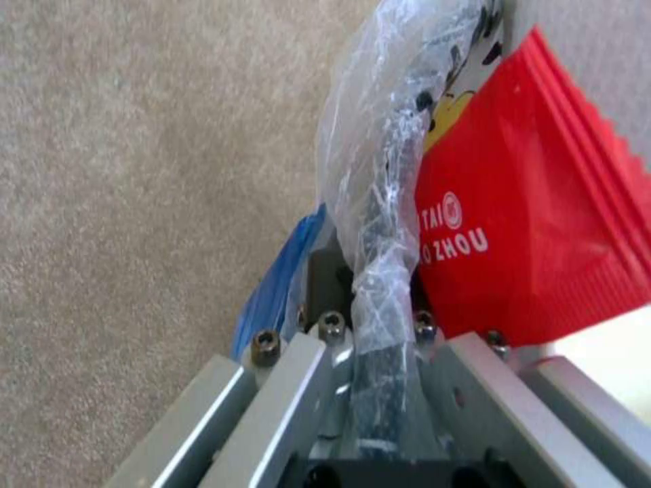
estimated 3D distance, pixel (x=346, y=219) to pixel (x=192, y=253)	11.3 inches
depth of pixel (x=229, y=30)	17.8 inches
sensor-to-pixel (x=588, y=204) distance	2.6 inches
Euclidean pixel (x=229, y=30)–pixel (x=296, y=383)	18.3 inches
